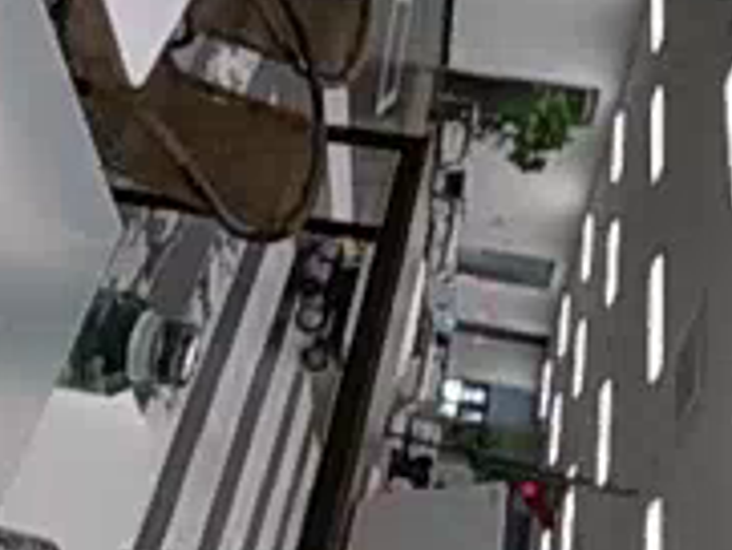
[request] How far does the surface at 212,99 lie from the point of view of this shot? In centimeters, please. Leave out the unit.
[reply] 180.1
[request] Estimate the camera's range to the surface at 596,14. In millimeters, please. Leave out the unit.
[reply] 10817
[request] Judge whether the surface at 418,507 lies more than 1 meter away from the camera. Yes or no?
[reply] Yes.
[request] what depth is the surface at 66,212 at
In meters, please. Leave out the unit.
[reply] 0.485
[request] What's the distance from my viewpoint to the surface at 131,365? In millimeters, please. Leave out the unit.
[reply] 510
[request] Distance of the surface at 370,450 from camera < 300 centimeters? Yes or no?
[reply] Yes.
